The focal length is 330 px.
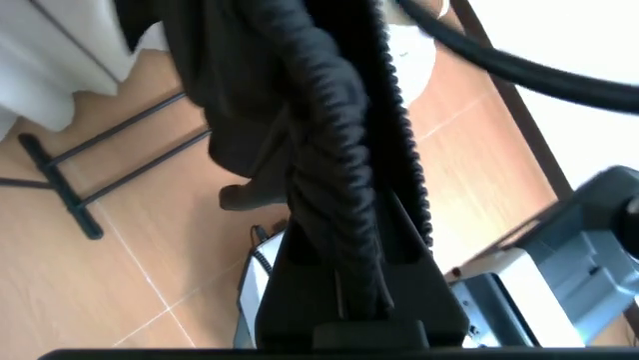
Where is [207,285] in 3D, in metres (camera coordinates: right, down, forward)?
(-0.388, 0.372, 1.157)

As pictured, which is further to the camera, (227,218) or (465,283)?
(227,218)

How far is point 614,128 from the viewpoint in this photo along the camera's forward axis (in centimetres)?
128.1

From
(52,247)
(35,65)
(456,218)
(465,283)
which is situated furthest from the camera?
(456,218)

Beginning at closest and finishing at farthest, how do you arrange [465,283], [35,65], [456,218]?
[465,283], [35,65], [456,218]

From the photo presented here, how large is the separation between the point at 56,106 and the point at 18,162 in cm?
23.0

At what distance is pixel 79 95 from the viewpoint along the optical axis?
44.12 inches

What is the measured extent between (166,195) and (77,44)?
52.3 centimetres

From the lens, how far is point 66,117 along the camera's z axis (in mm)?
1085

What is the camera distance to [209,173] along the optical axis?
1.198 metres

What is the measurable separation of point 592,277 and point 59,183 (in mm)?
1363

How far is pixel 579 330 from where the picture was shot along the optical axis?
1.267ft

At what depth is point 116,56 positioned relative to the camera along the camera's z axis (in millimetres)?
996

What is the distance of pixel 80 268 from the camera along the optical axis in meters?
1.074

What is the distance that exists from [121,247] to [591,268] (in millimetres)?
1237

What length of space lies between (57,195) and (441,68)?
1.602m

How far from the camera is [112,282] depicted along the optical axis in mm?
1091

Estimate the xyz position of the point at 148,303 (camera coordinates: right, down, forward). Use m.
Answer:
(-0.575, 0.419, 1.109)

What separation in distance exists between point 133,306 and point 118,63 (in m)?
0.802

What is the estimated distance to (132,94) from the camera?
1.160m

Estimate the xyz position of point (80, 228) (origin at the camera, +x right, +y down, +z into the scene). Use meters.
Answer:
(-0.789, 0.160, 1.082)

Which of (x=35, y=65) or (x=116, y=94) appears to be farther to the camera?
(x=116, y=94)

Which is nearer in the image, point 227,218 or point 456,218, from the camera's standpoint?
point 227,218
